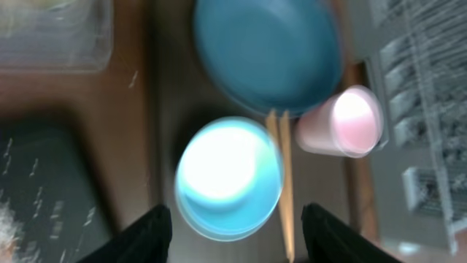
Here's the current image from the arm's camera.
nearest to the jaws — the pink cup @ [339, 128] or the blue plate @ [268, 44]?
a) the blue plate
b) the pink cup
Answer: b) the pink cup
